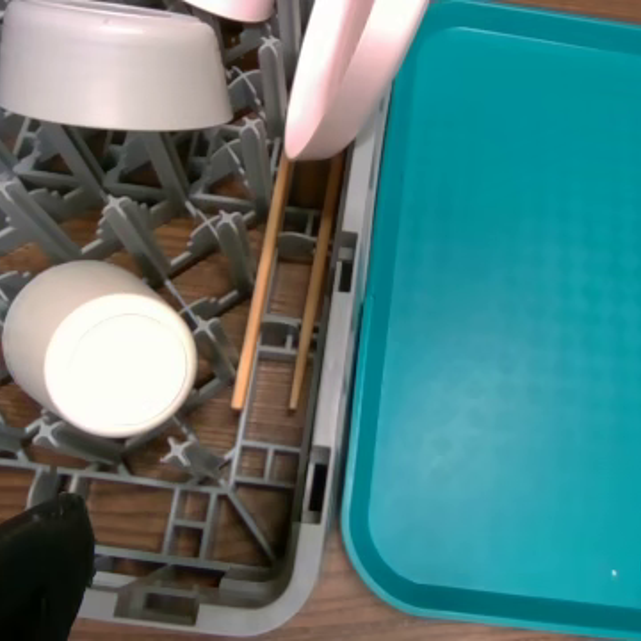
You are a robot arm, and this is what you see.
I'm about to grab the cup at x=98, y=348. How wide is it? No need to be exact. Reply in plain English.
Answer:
I'd put it at 57 mm.
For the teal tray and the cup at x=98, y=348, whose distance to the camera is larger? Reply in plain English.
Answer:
I think the teal tray.
